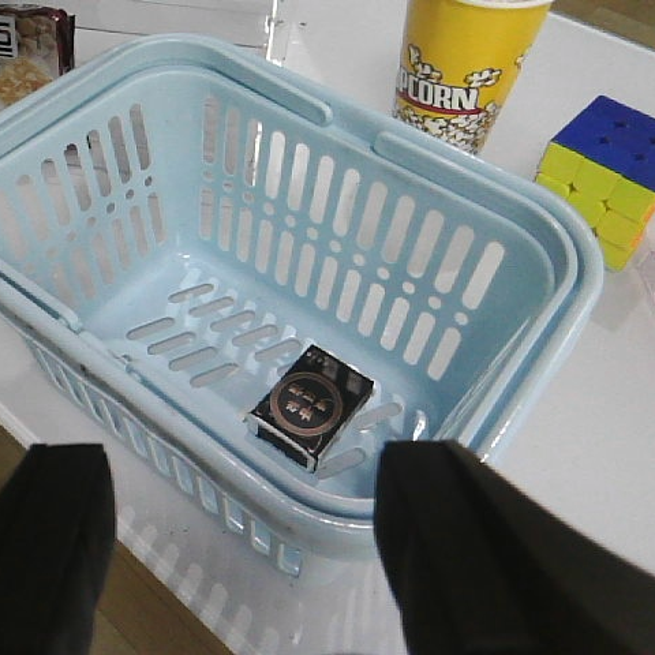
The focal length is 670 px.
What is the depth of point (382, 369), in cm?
49.1
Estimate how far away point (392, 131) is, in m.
0.385
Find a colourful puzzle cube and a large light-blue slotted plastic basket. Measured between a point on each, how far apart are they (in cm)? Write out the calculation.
Colourful puzzle cube: pixel (605, 163), depth ≈ 51.2 cm
Large light-blue slotted plastic basket: pixel (183, 217), depth ≈ 53.4 cm
Gap in the image plane ≈ 32.2 cm
Depth gap = 53.4 - 51.2 = 2.2 cm
Straight-line distance = √(gap in the image plane² + depth gap²) = √(32.2² + 2.2²) = 32.3 cm
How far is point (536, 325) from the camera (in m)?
0.301
